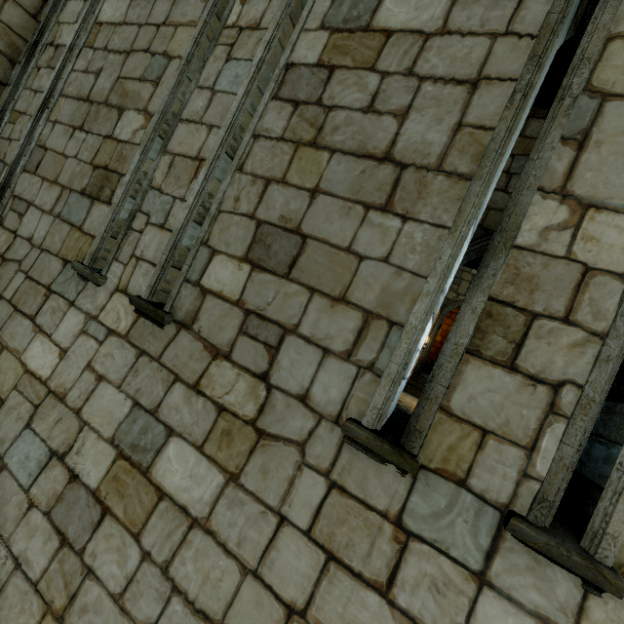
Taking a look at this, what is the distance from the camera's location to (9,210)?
3.98 meters

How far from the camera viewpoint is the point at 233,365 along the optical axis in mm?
2410

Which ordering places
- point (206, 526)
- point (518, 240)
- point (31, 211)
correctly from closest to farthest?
point (518, 240), point (206, 526), point (31, 211)

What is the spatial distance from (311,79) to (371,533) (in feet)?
11.1

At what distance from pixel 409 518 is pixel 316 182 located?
2.36 m

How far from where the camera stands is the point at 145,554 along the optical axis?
2.13 metres

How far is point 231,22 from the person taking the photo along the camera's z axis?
313 cm

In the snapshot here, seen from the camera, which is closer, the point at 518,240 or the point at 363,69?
the point at 518,240

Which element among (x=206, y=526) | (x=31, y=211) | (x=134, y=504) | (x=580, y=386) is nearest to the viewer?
(x=580, y=386)

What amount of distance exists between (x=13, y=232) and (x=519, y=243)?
5.34m

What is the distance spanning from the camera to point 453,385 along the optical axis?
6.14ft

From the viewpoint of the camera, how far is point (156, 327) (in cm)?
275

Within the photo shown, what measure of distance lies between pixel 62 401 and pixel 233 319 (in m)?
1.74

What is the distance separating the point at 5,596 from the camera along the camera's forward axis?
229 cm

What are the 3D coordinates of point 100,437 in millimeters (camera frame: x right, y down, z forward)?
(-1709, 1014, 2525)

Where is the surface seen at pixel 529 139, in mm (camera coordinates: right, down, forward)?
(3798, -2999, 5438)

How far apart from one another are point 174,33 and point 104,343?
342 centimetres

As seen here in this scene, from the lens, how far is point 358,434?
194cm

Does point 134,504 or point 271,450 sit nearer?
point 271,450

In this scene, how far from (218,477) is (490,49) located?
11.5 feet

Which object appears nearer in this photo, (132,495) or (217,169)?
(132,495)

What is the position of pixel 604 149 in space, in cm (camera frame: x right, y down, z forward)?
(170, -95, 182)

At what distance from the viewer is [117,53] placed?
12.3ft
